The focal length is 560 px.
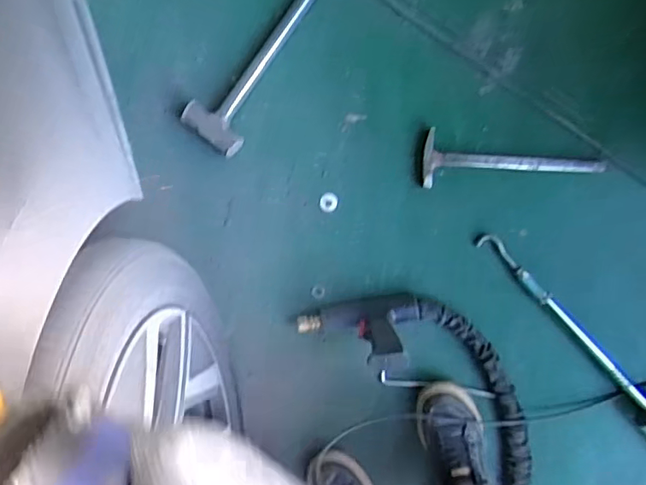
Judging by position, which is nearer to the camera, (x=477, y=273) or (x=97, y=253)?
(x=97, y=253)

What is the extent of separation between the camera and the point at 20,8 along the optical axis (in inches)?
18.85

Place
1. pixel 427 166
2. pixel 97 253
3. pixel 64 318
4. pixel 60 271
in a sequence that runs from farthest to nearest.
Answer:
pixel 427 166 → pixel 97 253 → pixel 64 318 → pixel 60 271

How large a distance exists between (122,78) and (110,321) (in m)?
0.577

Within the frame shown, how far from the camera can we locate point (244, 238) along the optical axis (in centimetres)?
99.2

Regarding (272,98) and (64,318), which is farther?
(272,98)

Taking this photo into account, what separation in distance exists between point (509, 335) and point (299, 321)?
365mm

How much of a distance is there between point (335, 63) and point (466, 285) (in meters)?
0.445

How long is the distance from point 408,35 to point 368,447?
741 millimetres

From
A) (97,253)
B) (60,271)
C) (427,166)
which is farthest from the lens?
(427,166)

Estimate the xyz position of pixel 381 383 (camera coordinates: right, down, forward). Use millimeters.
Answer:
(104, 251, 986)

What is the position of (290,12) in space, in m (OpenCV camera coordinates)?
(-0.054, -0.385, 0.929)

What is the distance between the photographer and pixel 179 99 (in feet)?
3.163

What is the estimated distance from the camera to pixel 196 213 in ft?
3.260

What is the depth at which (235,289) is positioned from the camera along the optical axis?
39.40 inches

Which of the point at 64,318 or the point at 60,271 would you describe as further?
the point at 64,318

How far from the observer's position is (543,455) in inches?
41.11

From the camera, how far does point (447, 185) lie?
37.25 inches

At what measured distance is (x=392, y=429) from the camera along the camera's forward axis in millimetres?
1004

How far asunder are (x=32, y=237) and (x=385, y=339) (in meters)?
0.593

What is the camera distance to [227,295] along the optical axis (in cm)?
100.2

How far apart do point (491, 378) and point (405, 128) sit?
0.452 metres

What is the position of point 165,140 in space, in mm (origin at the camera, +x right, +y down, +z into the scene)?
(-277, -179, 976)
